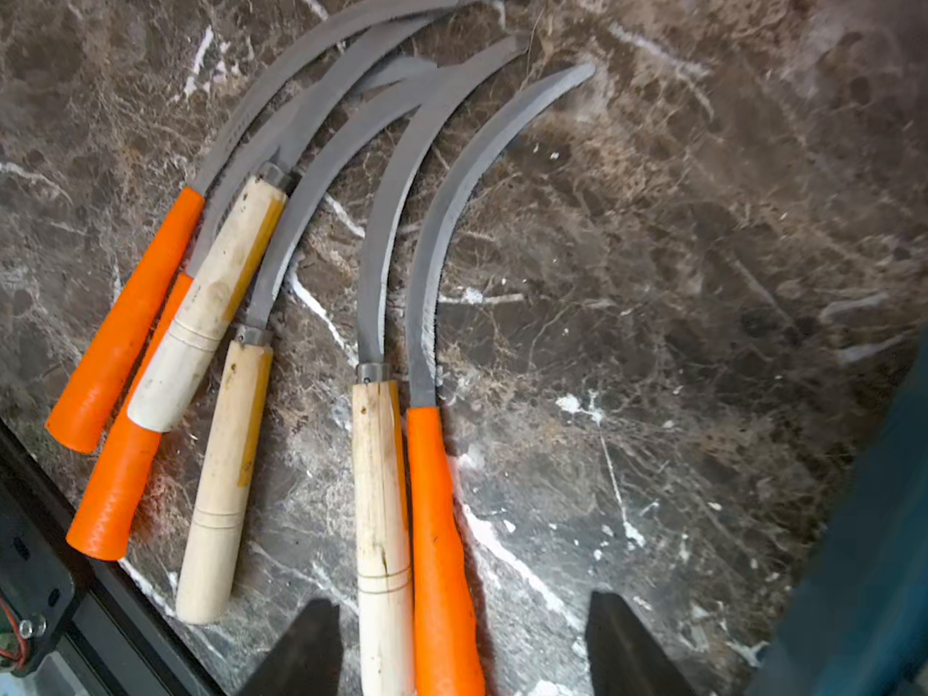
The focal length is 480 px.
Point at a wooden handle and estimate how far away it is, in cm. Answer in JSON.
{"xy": [377, 434], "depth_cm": 21.5}
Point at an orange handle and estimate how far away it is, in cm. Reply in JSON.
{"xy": [94, 387], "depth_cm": 25.9}
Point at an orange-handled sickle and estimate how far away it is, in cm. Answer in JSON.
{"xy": [99, 533], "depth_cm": 25.1}
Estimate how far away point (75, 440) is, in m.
0.26
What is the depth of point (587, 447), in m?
0.21
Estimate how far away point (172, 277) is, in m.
0.27
